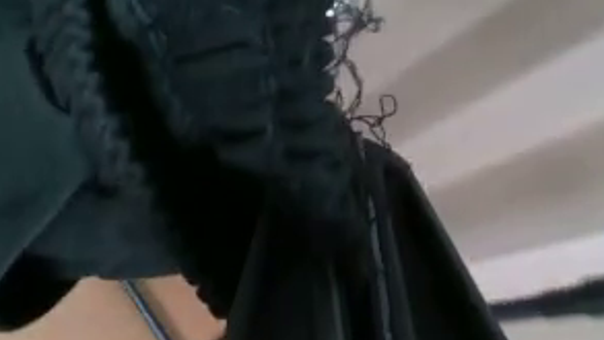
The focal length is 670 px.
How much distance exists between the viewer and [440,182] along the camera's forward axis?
1.007 m

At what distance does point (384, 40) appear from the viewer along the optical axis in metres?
0.915

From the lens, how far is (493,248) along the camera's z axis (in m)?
0.909

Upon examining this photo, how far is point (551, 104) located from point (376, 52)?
10.45 inches

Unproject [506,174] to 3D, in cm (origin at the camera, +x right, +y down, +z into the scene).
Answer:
(27.4, 0.7, 89.7)

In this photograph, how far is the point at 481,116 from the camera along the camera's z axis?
2.735ft

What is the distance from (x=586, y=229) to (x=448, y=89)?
0.236 meters

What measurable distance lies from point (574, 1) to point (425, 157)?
13.17 inches

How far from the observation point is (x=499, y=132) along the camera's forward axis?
85.5 centimetres

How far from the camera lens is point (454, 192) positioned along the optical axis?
98.6 cm

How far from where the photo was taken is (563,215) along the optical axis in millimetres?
807

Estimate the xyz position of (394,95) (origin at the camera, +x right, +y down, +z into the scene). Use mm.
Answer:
(133, -104, 954)

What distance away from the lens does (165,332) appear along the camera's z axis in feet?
3.844

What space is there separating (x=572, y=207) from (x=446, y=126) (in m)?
0.184

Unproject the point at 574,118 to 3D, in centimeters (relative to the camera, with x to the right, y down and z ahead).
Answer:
(31.5, -5.9, 77.6)

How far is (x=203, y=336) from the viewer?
1.204 meters
